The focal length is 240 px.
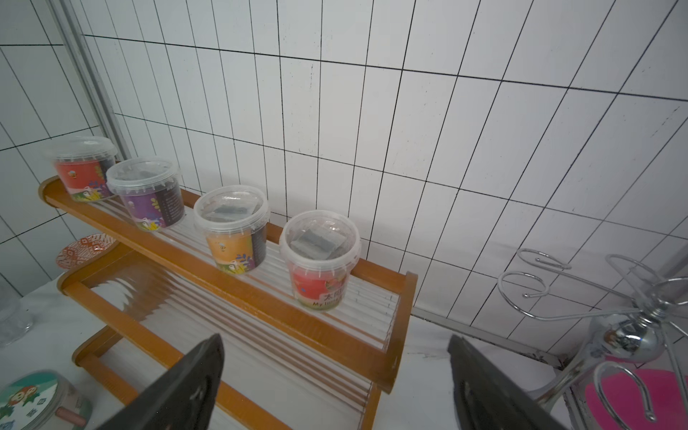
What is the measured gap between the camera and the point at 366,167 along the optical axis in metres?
0.467

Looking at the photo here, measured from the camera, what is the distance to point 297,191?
556 mm

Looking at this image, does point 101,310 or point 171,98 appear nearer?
point 101,310

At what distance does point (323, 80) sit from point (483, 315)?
1.850 ft

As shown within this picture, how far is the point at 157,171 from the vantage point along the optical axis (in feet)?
0.926

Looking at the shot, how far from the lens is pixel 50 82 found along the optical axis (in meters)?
0.546

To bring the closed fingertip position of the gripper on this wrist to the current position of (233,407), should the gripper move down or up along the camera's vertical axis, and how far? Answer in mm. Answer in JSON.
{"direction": "down", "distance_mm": 152}

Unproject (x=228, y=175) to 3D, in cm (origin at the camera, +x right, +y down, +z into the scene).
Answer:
(-26.6, -9.2, 60.8)

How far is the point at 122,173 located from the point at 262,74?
0.953 ft

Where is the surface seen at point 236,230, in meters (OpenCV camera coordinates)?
(-0.086, 0.013, 0.212)

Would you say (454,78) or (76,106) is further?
(76,106)

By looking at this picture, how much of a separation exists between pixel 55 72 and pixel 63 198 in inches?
17.84

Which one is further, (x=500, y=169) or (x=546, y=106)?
(x=500, y=169)

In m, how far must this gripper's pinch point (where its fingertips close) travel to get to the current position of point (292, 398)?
0.412

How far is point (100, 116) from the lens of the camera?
624 millimetres

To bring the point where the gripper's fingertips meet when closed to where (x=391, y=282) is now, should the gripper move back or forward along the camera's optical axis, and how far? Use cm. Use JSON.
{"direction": "forward", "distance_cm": 15.6}

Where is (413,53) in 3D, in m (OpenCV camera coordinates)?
(0.116, -0.221, 0.353)

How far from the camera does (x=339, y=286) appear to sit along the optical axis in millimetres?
206

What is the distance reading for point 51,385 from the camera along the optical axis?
0.337 meters

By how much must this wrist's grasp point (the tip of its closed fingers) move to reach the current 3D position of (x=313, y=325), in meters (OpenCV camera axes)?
(-0.019, 0.039, 0.113)

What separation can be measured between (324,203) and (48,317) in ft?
2.043

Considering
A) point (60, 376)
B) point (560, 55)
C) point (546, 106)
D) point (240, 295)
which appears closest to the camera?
point (240, 295)

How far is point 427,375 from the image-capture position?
0.457 meters

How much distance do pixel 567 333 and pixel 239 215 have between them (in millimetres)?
646

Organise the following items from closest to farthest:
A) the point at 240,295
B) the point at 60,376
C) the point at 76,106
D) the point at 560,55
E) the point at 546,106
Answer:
the point at 240,295 → the point at 560,55 → the point at 546,106 → the point at 60,376 → the point at 76,106

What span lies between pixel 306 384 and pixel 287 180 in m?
0.381

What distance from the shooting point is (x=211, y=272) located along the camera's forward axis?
0.246 metres
